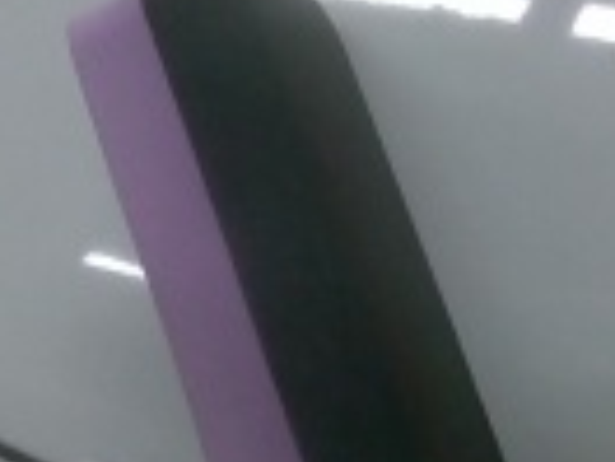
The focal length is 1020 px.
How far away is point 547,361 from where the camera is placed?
0.16 metres

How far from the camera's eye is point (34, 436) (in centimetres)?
19.2

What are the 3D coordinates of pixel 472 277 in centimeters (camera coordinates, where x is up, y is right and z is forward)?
(-0.8, 2.7, 16.8)

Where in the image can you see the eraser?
[309,343]

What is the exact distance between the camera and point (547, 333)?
0.16 m

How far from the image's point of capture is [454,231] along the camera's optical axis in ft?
0.56

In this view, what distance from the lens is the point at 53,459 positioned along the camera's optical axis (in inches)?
7.48

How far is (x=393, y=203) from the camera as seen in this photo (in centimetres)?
16.4

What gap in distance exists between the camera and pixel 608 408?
0.523 ft

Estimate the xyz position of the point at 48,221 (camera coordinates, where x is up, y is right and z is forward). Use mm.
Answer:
(2, -51, 196)

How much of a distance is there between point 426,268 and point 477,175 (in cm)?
1.8

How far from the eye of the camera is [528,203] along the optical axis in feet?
0.55
